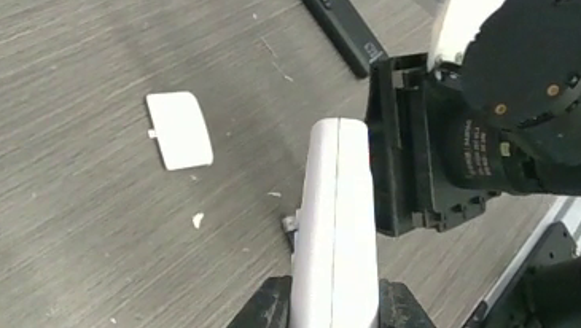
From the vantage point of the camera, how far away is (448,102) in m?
0.361

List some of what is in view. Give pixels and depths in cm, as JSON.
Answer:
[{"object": "remote", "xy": [336, 284], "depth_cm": 12.1}]

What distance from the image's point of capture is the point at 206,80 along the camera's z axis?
470 mm

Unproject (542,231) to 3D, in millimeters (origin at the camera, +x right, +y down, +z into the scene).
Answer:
(249, 66, 657)

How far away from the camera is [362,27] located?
57.0 cm

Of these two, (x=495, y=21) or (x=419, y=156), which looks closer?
(x=495, y=21)

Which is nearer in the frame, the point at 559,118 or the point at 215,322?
the point at 559,118

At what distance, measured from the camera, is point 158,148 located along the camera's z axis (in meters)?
0.429

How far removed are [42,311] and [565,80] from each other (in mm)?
272

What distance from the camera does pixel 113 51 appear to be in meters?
0.434

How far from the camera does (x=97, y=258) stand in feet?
1.252

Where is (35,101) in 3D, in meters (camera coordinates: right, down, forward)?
(-0.139, -0.034, 0.393)

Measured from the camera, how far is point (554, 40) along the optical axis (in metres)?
0.260

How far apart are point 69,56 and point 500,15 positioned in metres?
0.253

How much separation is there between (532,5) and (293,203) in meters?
0.244

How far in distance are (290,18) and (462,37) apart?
0.675ft

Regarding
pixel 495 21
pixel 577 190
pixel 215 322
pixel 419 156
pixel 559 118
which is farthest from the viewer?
pixel 215 322

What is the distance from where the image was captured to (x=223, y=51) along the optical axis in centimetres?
48.8
